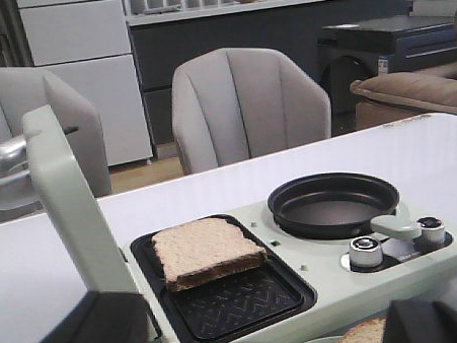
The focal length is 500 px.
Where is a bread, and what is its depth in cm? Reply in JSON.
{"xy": [201, 251], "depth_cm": 53.6}
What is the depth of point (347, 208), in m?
0.645
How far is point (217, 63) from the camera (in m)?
1.477
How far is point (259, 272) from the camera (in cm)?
52.5
